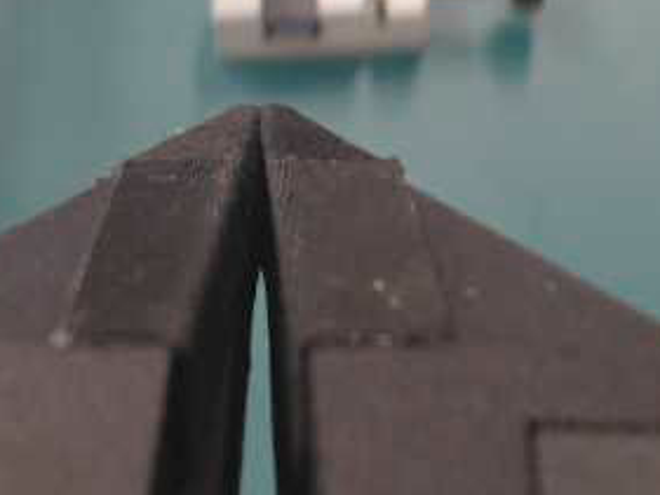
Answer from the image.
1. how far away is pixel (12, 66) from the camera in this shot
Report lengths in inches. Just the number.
18.3
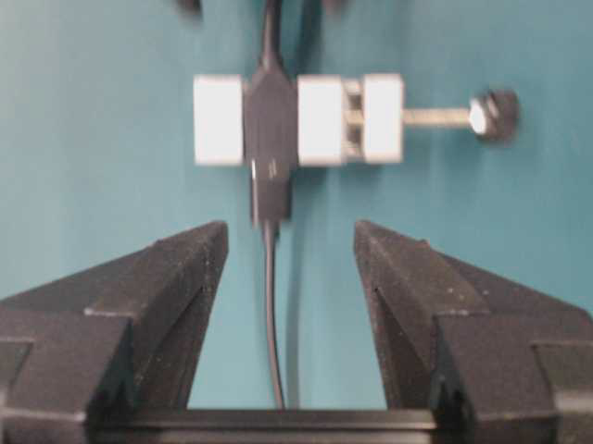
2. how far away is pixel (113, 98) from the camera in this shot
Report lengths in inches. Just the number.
8.6
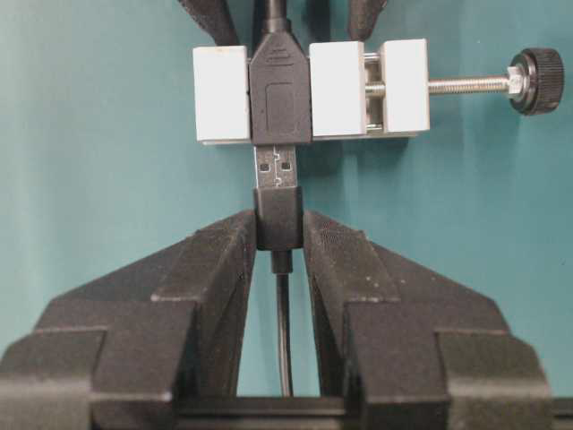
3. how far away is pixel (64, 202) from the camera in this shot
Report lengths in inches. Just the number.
7.5
